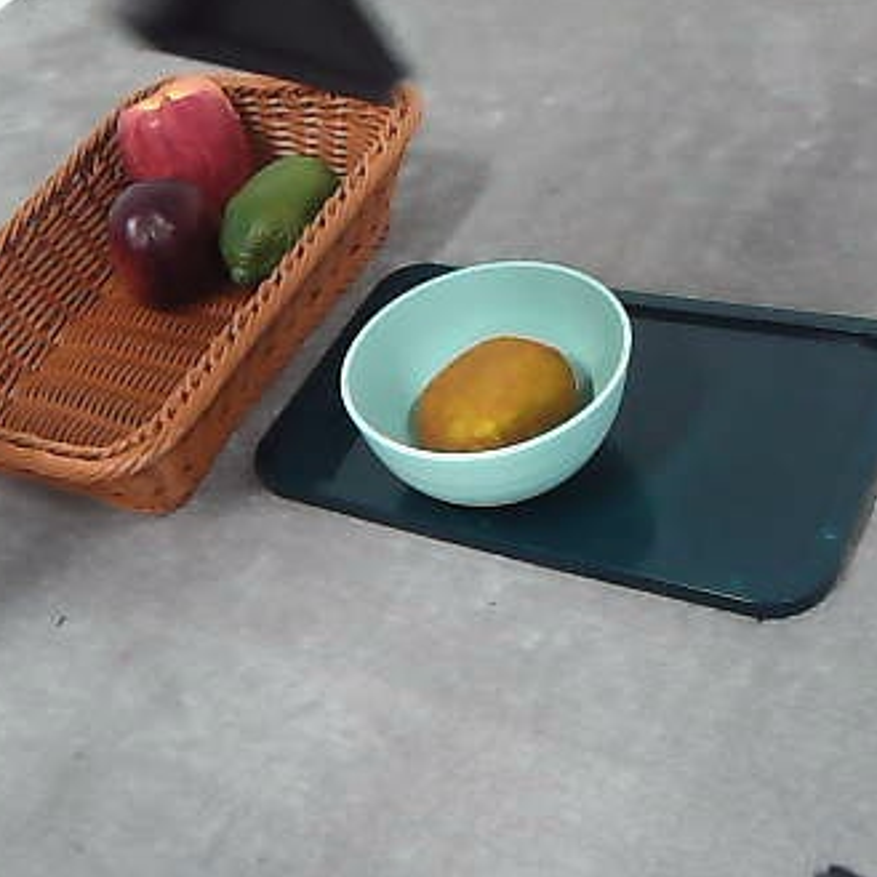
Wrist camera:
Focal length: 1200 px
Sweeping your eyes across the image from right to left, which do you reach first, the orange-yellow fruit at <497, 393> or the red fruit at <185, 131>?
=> the orange-yellow fruit
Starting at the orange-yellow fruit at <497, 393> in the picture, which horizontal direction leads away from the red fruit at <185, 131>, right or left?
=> right
